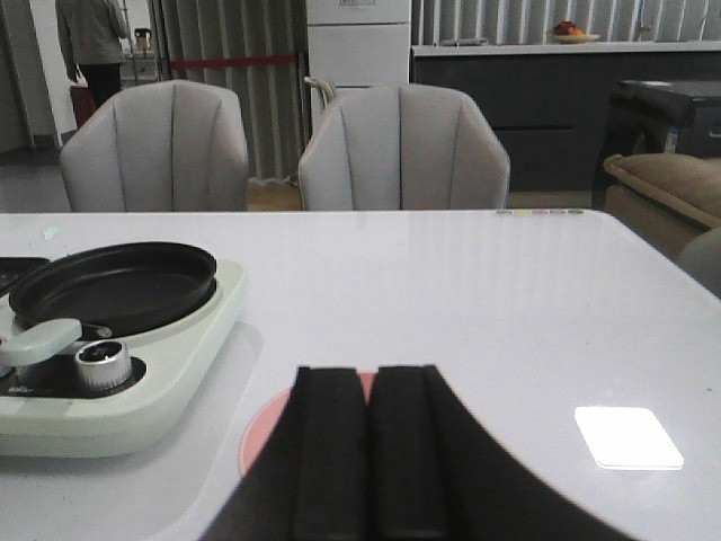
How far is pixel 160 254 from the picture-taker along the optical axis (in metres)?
0.557

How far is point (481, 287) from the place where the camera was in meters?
0.640

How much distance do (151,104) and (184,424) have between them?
119.0cm

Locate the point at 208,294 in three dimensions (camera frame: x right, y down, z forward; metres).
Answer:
(-0.131, 0.033, 0.492)

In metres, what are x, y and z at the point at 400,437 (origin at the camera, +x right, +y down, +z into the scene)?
(0.007, 0.030, 0.091)

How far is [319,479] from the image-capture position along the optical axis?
7.9 centimetres

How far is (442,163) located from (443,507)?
1.242m

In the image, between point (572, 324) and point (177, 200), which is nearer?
point (572, 324)

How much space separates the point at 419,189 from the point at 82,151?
2.720 ft

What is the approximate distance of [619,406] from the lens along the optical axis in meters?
0.434

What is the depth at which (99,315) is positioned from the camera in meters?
0.460

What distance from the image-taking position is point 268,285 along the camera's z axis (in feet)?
2.157

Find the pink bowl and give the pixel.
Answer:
[261, 434]

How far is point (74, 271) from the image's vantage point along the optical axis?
52.6 centimetres

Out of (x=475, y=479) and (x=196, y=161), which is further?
(x=196, y=161)

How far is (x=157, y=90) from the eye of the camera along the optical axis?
1422 mm

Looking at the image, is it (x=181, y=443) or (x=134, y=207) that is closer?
(x=181, y=443)

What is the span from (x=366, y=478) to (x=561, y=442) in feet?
1.180
